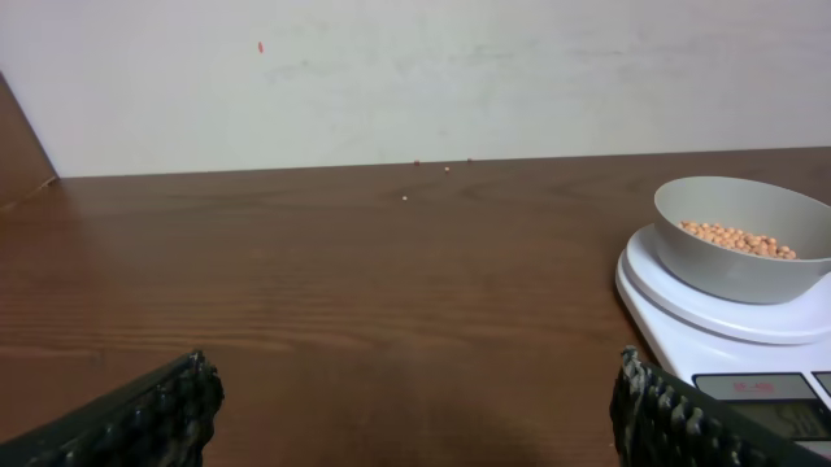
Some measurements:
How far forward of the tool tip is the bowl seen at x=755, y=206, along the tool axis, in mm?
Estimated 239 mm.
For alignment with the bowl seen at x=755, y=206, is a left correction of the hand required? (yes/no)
No.
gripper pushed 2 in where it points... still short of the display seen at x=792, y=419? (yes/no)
Yes.
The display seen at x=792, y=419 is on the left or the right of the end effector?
Hmm, right.
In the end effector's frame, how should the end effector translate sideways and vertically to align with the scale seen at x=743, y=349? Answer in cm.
To center the scale seen at x=743, y=349 on the tool axis, the gripper moves 20.9 cm to the right and 11.3 cm down.
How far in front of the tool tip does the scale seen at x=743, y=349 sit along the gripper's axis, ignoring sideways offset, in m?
I'd say 0.139 m.
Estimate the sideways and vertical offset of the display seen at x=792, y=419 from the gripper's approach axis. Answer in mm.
Aligning the claw with the display seen at x=792, y=419 in the gripper's frame takes 208 mm to the right and 123 mm down.
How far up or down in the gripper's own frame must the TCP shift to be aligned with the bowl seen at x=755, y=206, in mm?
For the arm to point straight at the bowl seen at x=755, y=206, its up/down shift in the gripper frame is 55 mm down.
